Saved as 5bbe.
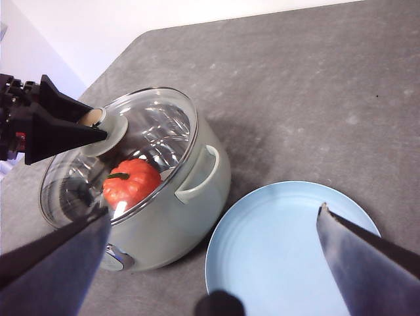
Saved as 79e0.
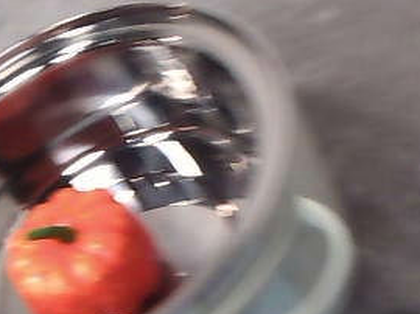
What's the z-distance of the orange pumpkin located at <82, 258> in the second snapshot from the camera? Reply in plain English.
That's 342 mm.

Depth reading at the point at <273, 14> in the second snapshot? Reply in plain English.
About 568 mm from the camera.

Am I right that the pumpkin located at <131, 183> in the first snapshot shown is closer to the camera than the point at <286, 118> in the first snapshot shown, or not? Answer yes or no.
Yes.

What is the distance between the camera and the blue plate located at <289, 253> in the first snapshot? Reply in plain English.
The blue plate located at <289, 253> in the first snapshot sits about 352 mm away.

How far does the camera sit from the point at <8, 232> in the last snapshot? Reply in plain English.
Close to 429 mm.

